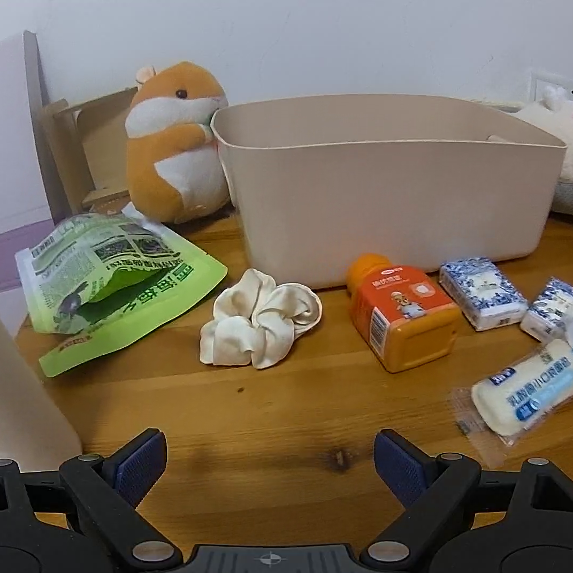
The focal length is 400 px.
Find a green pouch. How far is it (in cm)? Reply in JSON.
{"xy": [106, 282], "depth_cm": 28.0}
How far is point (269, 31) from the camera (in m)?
0.430
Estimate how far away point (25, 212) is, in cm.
46.7
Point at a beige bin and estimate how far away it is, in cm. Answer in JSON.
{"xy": [390, 187], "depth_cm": 23.3}
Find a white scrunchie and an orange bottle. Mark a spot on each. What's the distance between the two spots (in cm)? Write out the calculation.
White scrunchie: at (256, 319), depth ≈ 23.3 cm
Orange bottle: at (400, 319), depth ≈ 21.4 cm
Difference in the image plane ≈ 8.1 cm
Depth difference = 23.3 − 21.4 = 1.9 cm
Distance = √(difference in the image plane² + depth difference²) = √(8.1² + 1.9²) = 8.3 cm
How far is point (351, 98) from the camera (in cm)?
36.5
